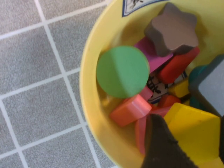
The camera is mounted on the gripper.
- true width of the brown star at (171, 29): 3.2 cm
